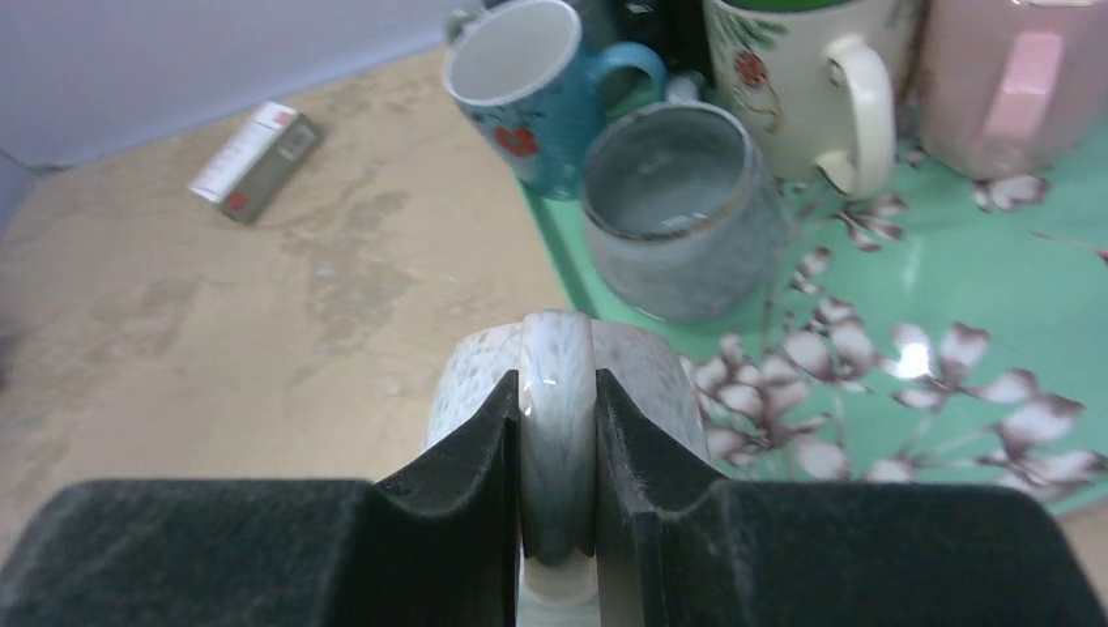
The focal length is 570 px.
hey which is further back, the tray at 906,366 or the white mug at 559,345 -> the tray
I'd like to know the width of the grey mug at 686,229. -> 85 mm
